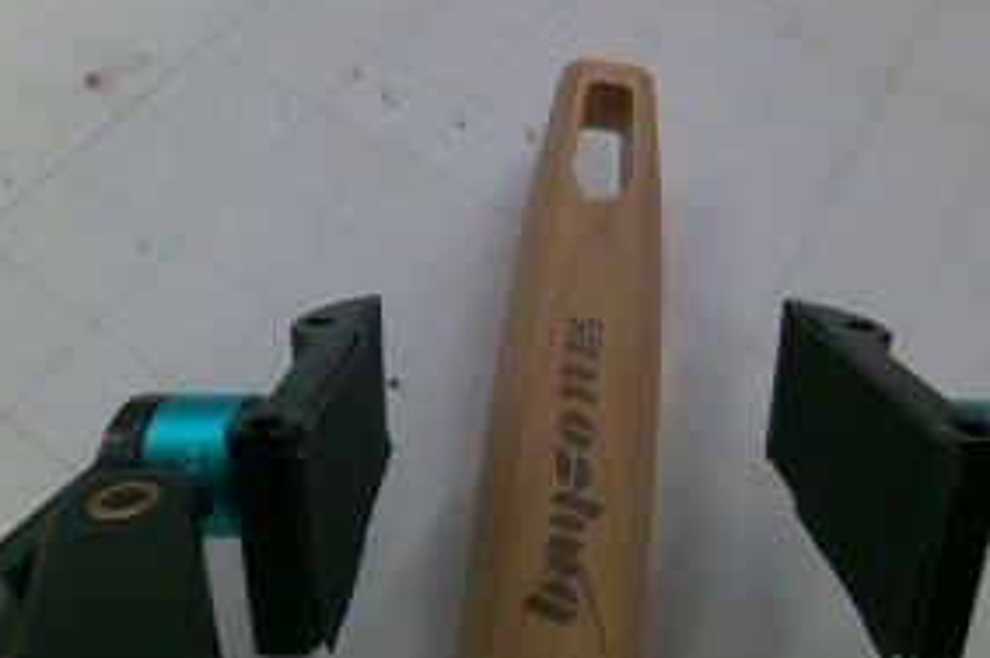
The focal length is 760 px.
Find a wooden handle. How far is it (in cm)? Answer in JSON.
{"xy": [554, 575], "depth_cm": 9.2}
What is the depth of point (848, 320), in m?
0.091
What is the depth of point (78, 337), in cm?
12.5
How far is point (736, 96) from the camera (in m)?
0.158
